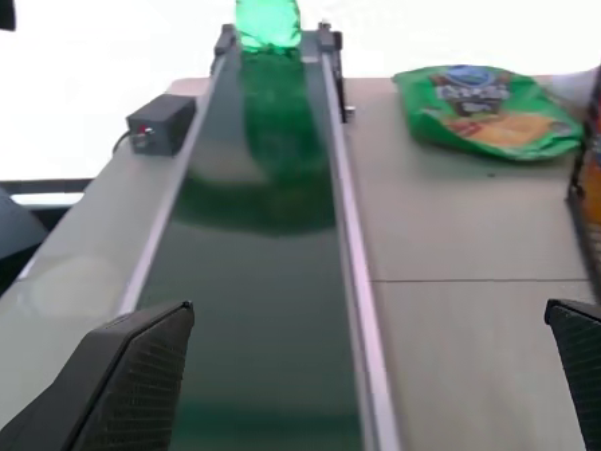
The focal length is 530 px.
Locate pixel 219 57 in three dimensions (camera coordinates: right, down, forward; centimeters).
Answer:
(-7.5, -15.5, 50.6)

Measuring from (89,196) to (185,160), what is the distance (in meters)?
0.145

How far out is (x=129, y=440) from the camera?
7.0 cm

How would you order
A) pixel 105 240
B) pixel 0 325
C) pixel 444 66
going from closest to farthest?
pixel 0 325
pixel 105 240
pixel 444 66

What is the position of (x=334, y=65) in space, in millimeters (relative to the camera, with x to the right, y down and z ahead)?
(30, -136, 462)

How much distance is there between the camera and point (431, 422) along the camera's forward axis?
232mm

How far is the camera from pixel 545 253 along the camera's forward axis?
32.6cm

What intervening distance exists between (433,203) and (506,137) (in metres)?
0.107

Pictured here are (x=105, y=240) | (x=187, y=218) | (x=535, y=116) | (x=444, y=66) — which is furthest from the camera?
(x=444, y=66)

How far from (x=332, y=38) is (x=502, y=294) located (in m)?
0.320

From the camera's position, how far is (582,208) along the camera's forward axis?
0.354 meters

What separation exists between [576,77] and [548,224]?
250mm

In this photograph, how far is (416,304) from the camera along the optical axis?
0.981 feet

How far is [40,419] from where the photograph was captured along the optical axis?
6.2cm

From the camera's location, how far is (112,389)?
2.64 inches

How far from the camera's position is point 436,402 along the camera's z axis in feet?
0.790

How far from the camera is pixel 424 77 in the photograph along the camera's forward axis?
1.691 ft

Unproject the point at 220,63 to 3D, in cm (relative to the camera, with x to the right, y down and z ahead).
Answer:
(-7.0, -14.2, 48.1)

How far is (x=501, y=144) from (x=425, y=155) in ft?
0.198

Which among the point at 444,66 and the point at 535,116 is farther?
the point at 444,66

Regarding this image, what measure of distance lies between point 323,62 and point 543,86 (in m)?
0.220

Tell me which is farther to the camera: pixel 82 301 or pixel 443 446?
pixel 82 301

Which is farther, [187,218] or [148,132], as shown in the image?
[148,132]
